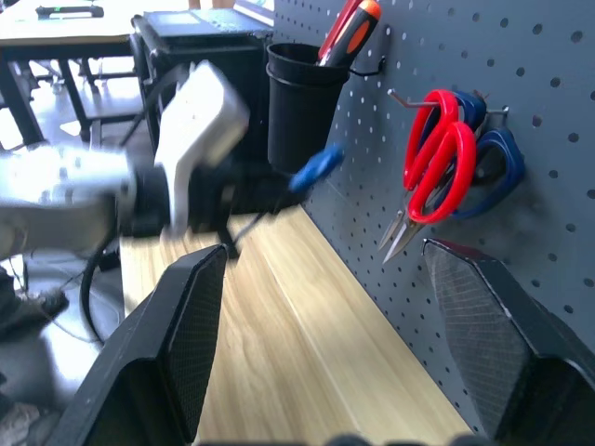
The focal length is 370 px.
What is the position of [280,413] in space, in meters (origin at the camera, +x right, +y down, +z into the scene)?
(-0.012, 0.183, 0.347)

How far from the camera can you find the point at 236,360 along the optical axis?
390 mm

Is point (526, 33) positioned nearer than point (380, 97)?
Yes

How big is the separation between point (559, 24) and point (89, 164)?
0.28 meters

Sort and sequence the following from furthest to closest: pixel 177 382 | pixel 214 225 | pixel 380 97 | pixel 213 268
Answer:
pixel 380 97, pixel 214 225, pixel 213 268, pixel 177 382

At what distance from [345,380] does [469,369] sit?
1.064 ft

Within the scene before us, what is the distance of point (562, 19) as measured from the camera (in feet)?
0.64

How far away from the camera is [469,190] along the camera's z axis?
0.26 m

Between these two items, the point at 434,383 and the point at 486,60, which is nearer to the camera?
the point at 486,60

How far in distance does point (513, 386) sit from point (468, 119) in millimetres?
197

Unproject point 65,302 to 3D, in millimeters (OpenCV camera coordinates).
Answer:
(-817, 291, 1300)

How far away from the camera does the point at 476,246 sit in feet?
0.91

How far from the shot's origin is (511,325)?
6.5 cm

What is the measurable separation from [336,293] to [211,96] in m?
0.32

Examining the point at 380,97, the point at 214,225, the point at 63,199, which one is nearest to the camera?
the point at 63,199

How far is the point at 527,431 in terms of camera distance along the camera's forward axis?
0.216 feet

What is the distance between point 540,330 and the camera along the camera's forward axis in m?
0.06

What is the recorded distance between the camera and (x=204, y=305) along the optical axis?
8.4 centimetres

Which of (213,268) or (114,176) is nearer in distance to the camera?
(213,268)

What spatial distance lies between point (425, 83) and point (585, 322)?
0.665 ft

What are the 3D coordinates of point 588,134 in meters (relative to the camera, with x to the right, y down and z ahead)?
(0.157, -0.047, 0.193)

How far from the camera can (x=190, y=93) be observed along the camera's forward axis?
230 millimetres

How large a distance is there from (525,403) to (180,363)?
0.06m
